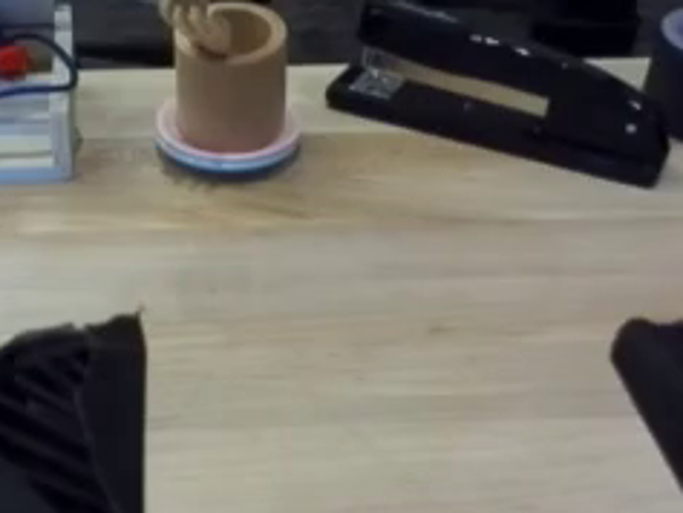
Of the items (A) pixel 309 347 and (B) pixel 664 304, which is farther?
(B) pixel 664 304

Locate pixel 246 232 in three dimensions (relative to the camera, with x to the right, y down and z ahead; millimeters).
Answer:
(-47, -12, 519)

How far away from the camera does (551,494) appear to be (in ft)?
1.313

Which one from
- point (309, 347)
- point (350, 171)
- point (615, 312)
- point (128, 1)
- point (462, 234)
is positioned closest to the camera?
point (309, 347)

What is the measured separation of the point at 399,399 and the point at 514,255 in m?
0.122

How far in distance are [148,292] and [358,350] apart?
9.9cm

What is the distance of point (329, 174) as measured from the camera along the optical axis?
572 millimetres

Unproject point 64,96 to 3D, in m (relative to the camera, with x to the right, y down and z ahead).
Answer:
(-0.144, -0.084, 0.533)

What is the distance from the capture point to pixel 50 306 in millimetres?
457

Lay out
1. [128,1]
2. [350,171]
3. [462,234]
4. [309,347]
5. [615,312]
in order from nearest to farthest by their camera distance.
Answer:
[309,347]
[615,312]
[462,234]
[350,171]
[128,1]

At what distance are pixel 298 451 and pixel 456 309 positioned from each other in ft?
0.385

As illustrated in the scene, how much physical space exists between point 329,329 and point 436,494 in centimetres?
9.8

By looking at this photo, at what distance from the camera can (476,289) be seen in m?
0.499

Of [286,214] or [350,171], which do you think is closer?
[286,214]

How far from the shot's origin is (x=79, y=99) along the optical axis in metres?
0.618

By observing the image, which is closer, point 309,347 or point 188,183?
point 309,347

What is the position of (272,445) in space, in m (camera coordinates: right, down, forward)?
(-0.027, 0.072, 0.404)

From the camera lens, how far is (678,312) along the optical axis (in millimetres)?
499

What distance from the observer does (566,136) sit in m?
0.593

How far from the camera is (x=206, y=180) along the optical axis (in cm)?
55.6

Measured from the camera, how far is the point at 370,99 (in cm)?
62.0

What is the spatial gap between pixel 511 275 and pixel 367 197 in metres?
0.089

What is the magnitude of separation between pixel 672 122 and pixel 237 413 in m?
0.339
